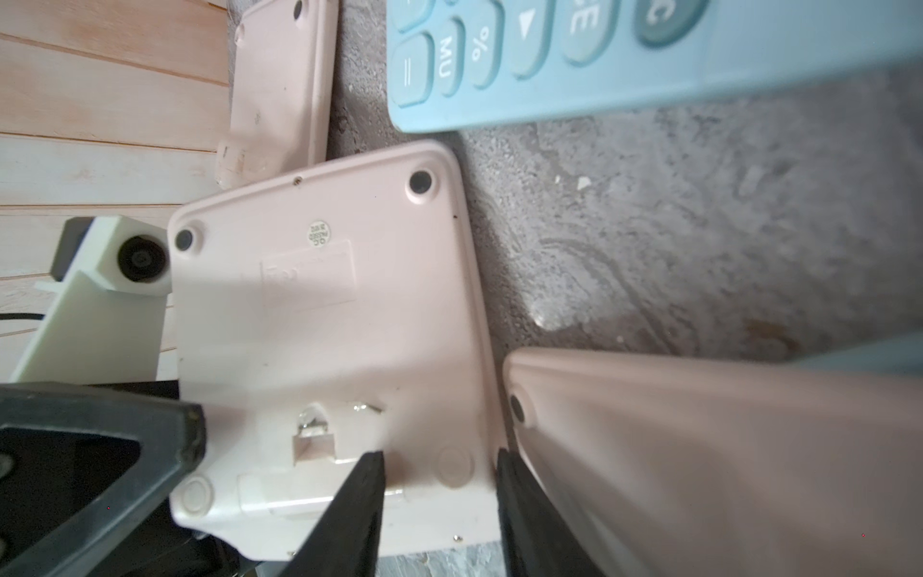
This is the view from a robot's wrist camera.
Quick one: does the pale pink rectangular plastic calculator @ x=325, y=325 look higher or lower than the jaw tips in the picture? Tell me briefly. The pale pink rectangular plastic calculator @ x=325, y=325 is higher in the picture.
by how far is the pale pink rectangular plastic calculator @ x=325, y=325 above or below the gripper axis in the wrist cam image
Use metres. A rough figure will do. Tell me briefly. A correction of 0.03 metres up.
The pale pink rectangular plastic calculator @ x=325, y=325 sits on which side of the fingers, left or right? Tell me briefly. Left!
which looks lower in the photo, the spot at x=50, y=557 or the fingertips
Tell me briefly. The spot at x=50, y=557 is lower in the photo.
